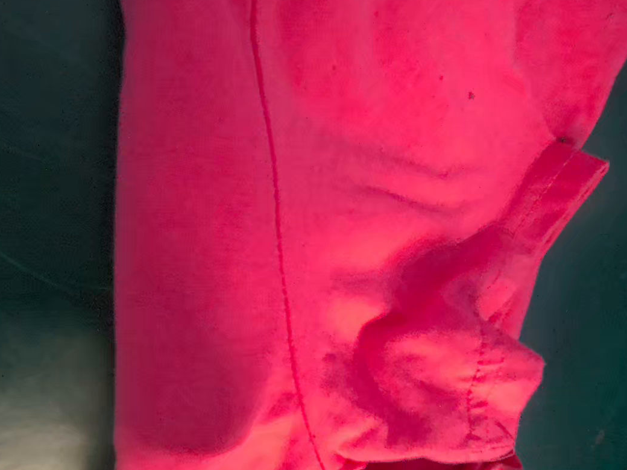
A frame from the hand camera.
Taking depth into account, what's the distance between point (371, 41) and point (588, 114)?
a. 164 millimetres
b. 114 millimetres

b.

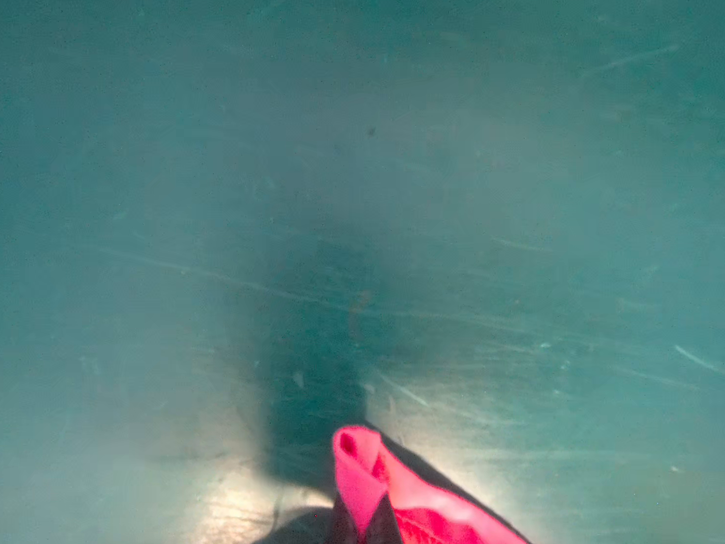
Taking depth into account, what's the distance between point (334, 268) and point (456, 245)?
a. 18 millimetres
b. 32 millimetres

b.

